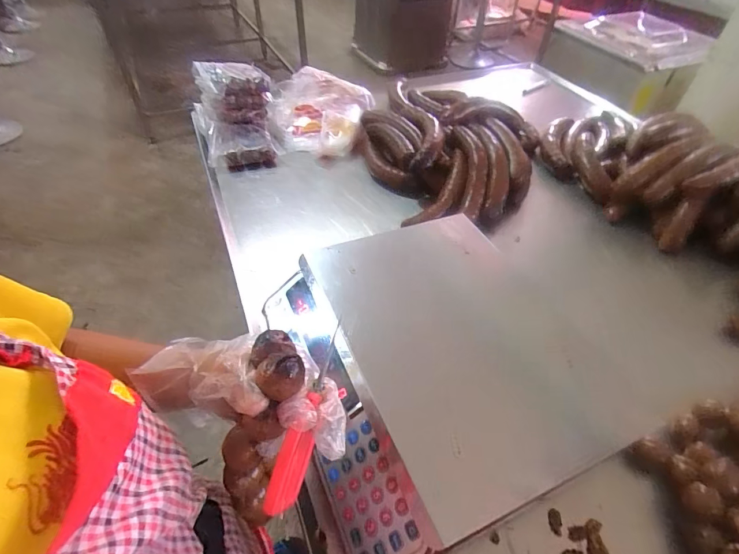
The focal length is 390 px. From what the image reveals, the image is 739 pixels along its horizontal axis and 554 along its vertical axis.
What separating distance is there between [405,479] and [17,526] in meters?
0.268

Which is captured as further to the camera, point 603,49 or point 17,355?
point 603,49

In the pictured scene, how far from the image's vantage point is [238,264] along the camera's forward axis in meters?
0.693

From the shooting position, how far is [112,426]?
22.7cm

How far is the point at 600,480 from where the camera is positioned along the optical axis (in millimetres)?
473

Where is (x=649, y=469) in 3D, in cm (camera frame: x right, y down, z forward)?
(31.9, 21.9, 44.8)

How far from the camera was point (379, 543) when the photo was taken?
343mm

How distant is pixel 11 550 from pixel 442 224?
0.527 meters

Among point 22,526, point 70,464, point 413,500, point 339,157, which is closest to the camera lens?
point 22,526

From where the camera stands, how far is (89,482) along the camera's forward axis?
0.628 ft

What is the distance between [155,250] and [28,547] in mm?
1913

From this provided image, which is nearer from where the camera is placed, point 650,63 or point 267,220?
point 267,220

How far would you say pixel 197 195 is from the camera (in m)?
2.223

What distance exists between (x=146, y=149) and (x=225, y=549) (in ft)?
8.720

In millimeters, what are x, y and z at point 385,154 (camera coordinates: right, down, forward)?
(36, -267, 854)

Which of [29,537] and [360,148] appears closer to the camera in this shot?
[29,537]

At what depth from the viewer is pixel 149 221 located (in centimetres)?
198.3

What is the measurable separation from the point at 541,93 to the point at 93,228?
82.61 inches

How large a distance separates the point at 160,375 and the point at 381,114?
0.793 m

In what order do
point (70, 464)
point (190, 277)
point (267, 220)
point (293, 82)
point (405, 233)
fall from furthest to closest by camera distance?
point (190, 277) → point (293, 82) → point (267, 220) → point (405, 233) → point (70, 464)

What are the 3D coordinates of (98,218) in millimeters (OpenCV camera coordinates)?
(-1383, -299, 2007)

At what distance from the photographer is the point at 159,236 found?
1.925 meters

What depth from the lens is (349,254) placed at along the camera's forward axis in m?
0.504
